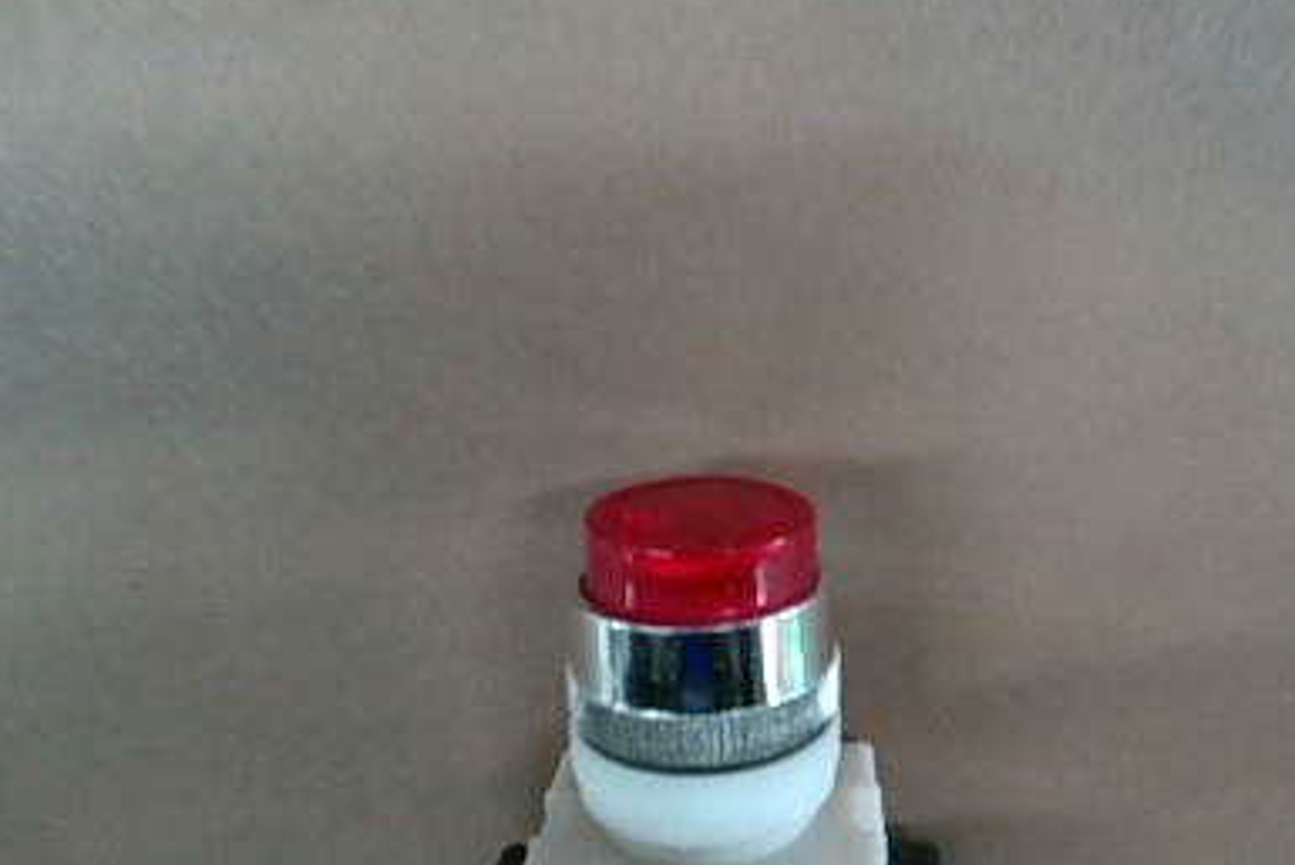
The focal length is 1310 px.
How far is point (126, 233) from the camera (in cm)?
13.4
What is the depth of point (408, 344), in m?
0.138
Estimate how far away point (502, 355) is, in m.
0.138
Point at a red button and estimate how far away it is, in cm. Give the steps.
Position in the image: (684, 553)
Endpoints: (586, 551), (815, 551)
Span in pixels = 815 - 586 = 229 px
Physical span: about 2.2 cm
Depth = focal length * physical span / span in pixels = 1310 * 2.2 / 229 = 12.6 cm
